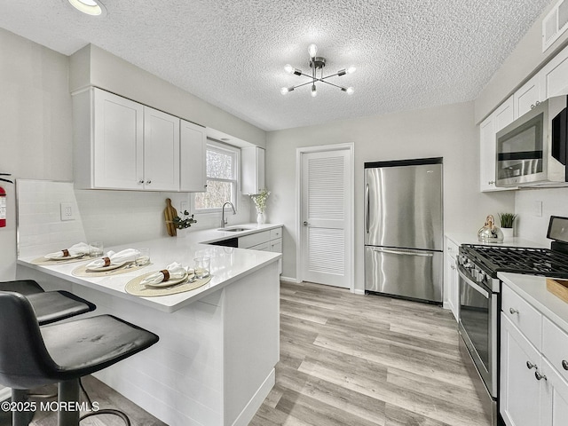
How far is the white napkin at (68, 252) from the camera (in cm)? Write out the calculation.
Edges: (47, 259), (90, 247)
True span ≈ 30.7 cm
Apparent span = sqrt((90 - 47)^2 + (259 - 247)^2) = 45 px
Focal length ≈ 250 px
Depth = focal length * true span / apparent span = 250 * 30.7 / 45 = 170.6 cm
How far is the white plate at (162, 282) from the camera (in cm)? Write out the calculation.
Edges: (143, 282), (185, 280)
True span ≈ 19.8 cm
Apparent span = sqrt((185 - 143)^2 + (282 - 280)^2) = 42 px
Depth = focal length * true span / apparent span = 250 * 19.8 / 42 = 117.9 cm
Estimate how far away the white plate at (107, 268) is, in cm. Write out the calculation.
Edges: (86, 269), (124, 266)
True span ≈ 21.8 cm
Apparent span = sqrt((124 - 86)^2 + (269 - 266)^2) = 38 px
Depth = focal length * true span / apparent span = 250 * 21.8 / 38 = 143.4 cm
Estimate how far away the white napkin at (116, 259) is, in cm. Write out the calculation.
Edges: (88, 263), (140, 255)
True span ≈ 31.2 cm
Apparent span = sqrt((140 - 88)^2 + (263 - 255)^2) = 53 px
Depth = focal length * true span / apparent span = 250 * 31.2 / 53 = 147.2 cm
